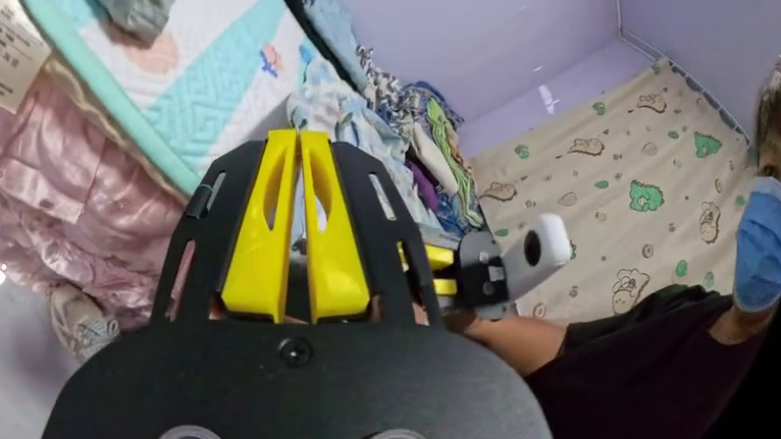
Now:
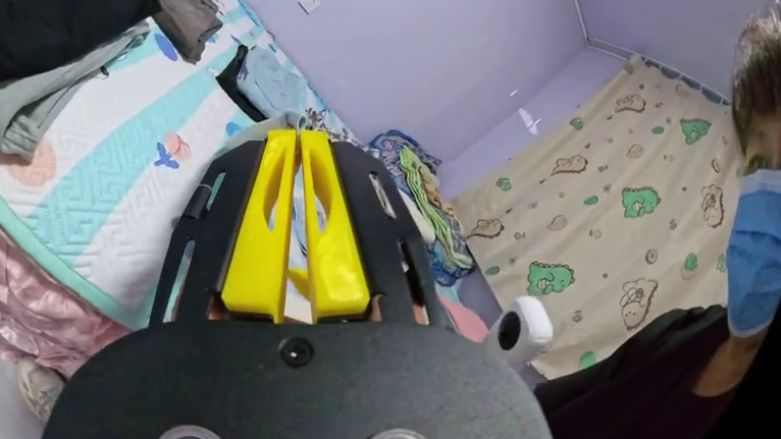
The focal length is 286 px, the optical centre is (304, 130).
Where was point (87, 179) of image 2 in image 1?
[209, 73]
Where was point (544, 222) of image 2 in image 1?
[556, 196]
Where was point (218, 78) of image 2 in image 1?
[286, 1]
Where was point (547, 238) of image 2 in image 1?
[555, 211]
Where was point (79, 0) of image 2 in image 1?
out of view
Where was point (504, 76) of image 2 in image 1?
[536, 48]
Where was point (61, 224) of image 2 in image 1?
[185, 119]
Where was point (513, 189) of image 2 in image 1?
[530, 159]
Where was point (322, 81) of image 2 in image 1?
[360, 23]
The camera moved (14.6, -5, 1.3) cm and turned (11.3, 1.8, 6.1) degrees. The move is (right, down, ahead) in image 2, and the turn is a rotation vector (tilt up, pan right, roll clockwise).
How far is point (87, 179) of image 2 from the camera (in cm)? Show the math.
In image 1: (209, 73)
Lens distortion: too large to triangulate
Depth ≈ 28.2 cm
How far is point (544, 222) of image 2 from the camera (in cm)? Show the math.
In image 1: (556, 196)
Lens distortion: too large to triangulate
Depth ≈ 133.2 cm
